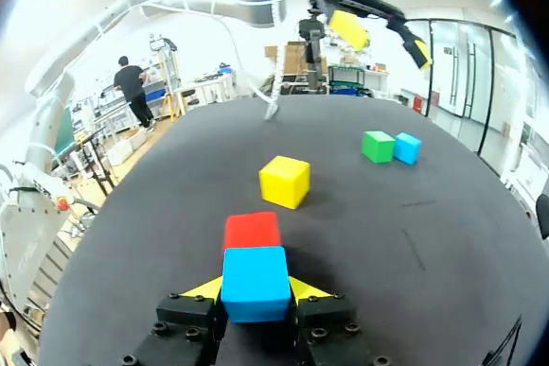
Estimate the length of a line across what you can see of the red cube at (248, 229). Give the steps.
Real size ≈ 3.0 cm
Edge pixels: (224, 231), (279, 228)
Size in pixels = √((279 - 224)² + (231 - 228)²) = 55 px
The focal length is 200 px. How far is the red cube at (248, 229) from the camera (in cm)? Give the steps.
Distance = focal length · real size / size in pixels = 200 · 3.0 / 55 = 10.9 cm
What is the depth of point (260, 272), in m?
0.086
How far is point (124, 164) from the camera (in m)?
2.234
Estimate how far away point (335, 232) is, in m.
0.143
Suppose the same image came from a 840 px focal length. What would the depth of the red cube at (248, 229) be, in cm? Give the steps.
Distance = focal length · real size / size in pixels = 840 · 3.0 / 55 = 45.8 cm
